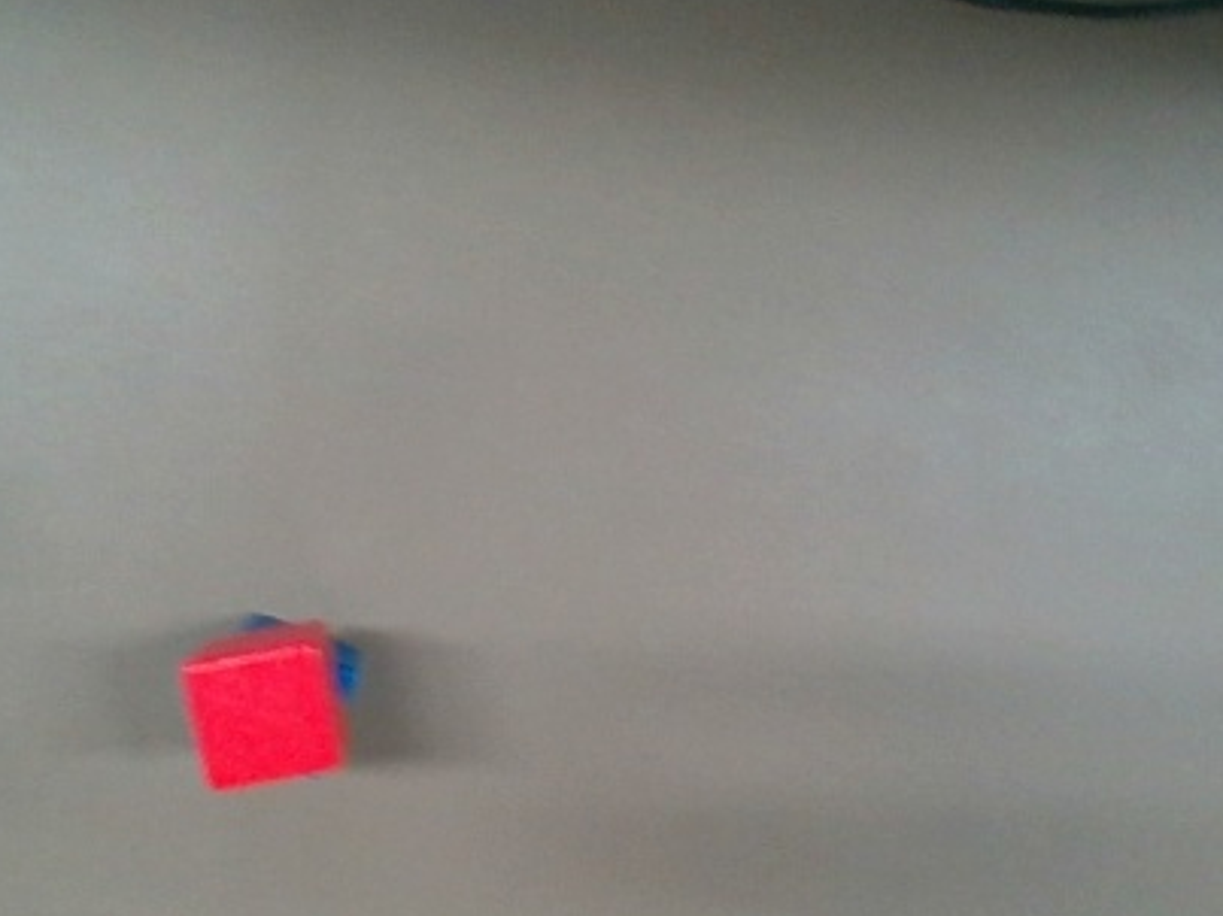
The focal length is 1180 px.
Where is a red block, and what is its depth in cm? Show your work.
Location: (259, 690)
Edges: (191, 718), (335, 692)
Size in pixels = sqrt((335 - 191)^2 + (718 - 692)^2) = 146 px
Physical size: about 5.3 cm
Depth = focal length * physical size / size in pixels = 1180 * 5.3 / 146 = 42.8 cm
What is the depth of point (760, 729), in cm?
54.5
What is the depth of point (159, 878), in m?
0.528
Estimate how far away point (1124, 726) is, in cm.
56.0
